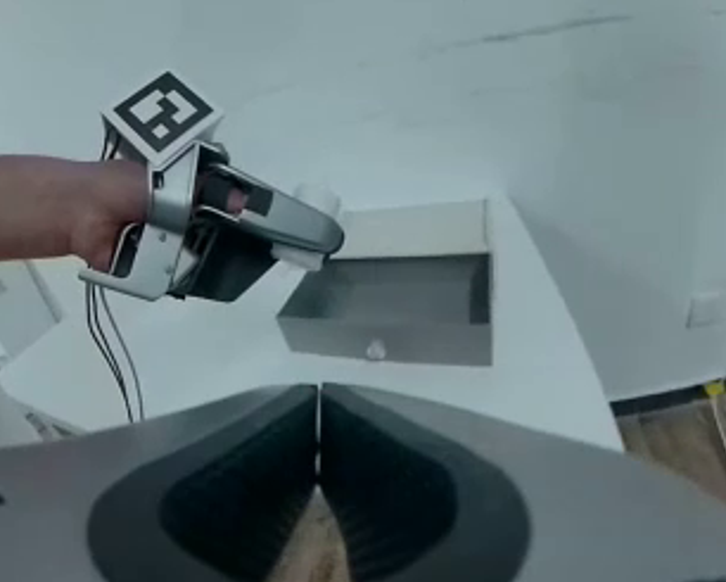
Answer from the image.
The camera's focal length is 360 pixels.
Find out if point (x=520, y=255) is farther than 98 cm from the camera
=> nope
Does point (x=34, y=421) lie beyond 20 cm of the camera?
=> yep
Measured from the camera, is point (x=264, y=345) farther than point (x=117, y=212)?
=> yep
How far from the camera would you say point (x=572, y=245) is (centimetres)?
=> 68.4
Point (x=86, y=210) — depth (centimetres)?
=> 17.9
distance camera point (x=46, y=407)
I need it in centimetres.
=> 35.0
Can you estimate how far point (x=520, y=255) is from point (x=46, y=407) (centimetres)?
=> 62.0
